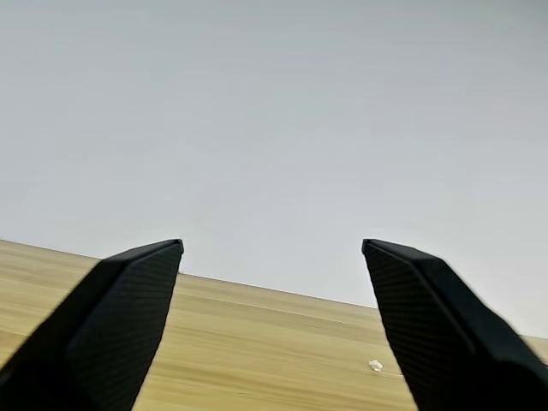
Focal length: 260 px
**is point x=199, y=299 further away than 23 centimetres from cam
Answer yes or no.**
yes

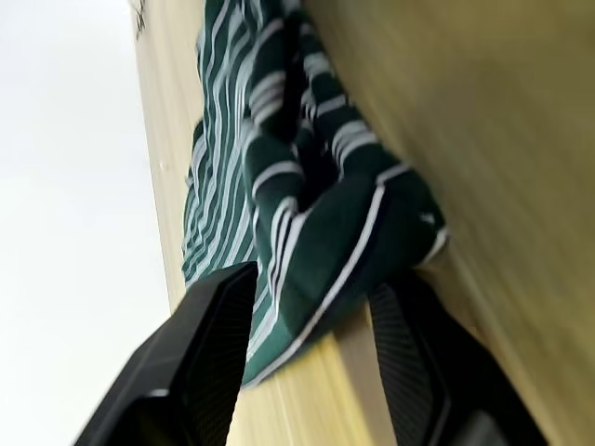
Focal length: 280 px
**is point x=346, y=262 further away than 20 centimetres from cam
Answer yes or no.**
no

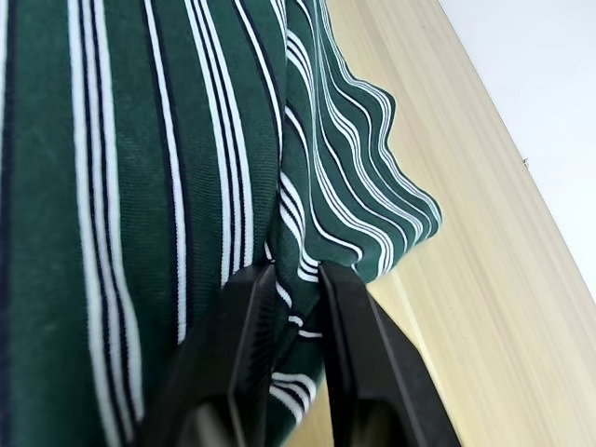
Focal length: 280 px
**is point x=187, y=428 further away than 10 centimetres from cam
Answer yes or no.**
no

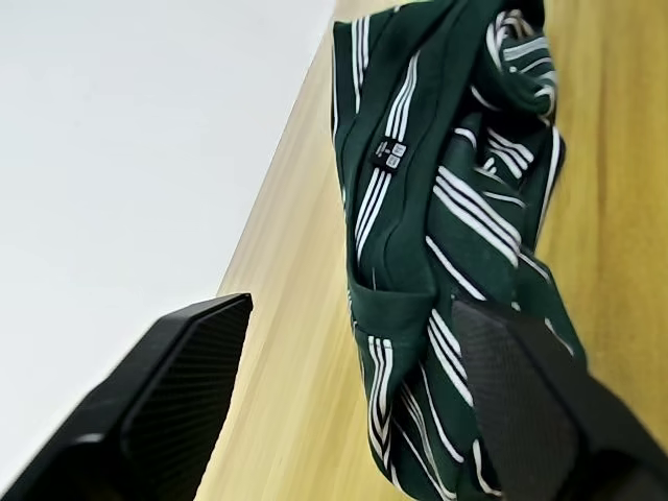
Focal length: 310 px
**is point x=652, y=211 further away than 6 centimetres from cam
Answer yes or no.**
yes

